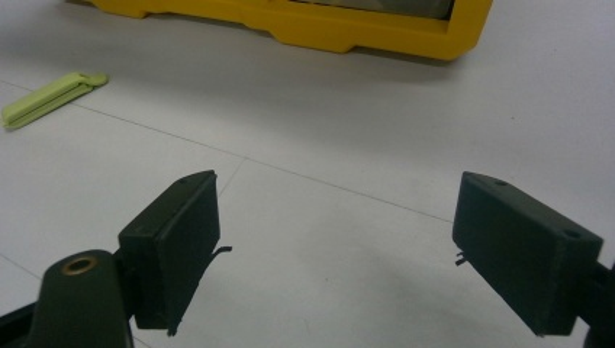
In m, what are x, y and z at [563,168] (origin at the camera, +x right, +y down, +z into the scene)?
(0.119, -0.002, 0.145)

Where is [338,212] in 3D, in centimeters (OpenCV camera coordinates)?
(1.4, 1.8, 14.3)

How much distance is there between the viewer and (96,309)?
0.163 ft

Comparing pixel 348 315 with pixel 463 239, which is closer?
pixel 463 239

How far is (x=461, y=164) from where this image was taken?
152mm

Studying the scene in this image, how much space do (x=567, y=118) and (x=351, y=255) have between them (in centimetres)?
13.7

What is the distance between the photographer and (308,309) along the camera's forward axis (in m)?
0.120

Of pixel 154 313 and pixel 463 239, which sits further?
pixel 463 239

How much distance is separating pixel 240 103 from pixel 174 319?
0.147 meters

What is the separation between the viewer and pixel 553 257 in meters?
0.061

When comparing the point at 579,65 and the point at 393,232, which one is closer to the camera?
the point at 393,232

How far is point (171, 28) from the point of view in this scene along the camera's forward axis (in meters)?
0.259

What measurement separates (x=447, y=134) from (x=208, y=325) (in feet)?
0.469

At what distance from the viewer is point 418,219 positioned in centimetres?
13.7

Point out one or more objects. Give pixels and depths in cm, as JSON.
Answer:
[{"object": "clip", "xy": [50, 93], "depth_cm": 20.4}]

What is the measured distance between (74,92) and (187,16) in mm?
112

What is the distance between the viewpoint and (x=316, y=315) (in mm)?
118

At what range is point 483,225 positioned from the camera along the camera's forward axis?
0.266 ft
